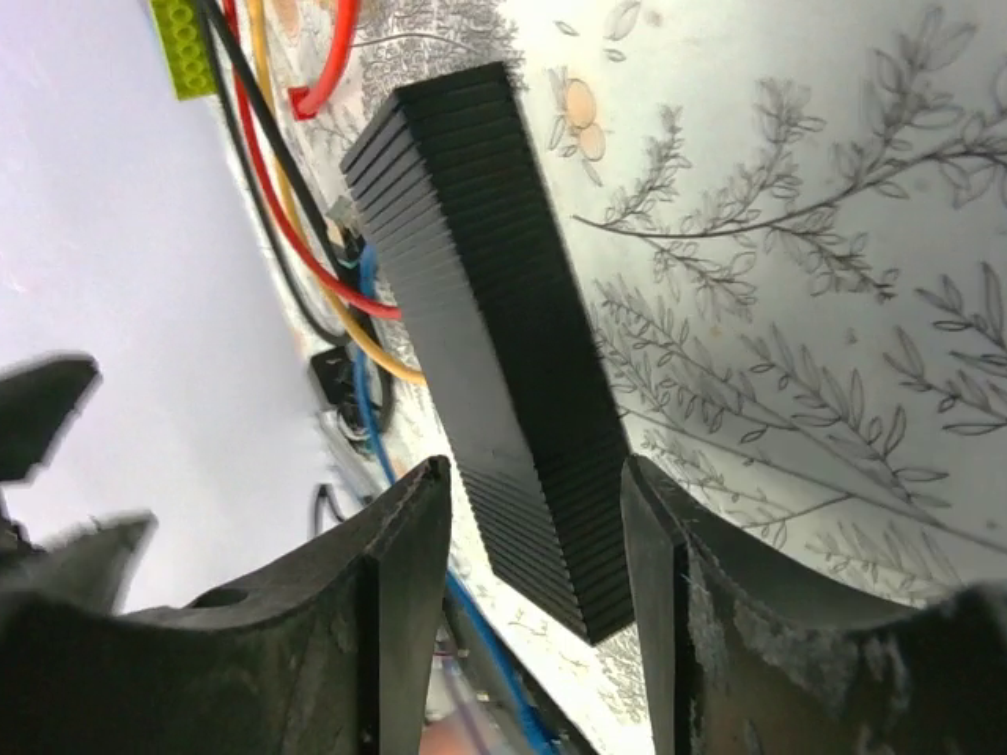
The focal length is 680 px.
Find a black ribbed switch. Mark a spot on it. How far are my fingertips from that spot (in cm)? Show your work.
Where the fingertips would meet: pixel (536, 469), depth ~ 14.9 cm
Black ribbed switch: pixel (442, 173), depth ~ 14.9 cm
Forward = object depth - fingertip depth = 14.9 - 14.9 = 0.0 cm
Right of the fingertips ~ -2.0 cm
Down from the fingertips ~ -6.4 cm
Total distance = sqrt(forward**2 + right**2 + down**2) = sqrt(0.0**2 + (-2.0)**2 + (-6.4)**2) = 6.7 cm
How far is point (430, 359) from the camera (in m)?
0.197
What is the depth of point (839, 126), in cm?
9.0
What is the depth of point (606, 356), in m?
0.165
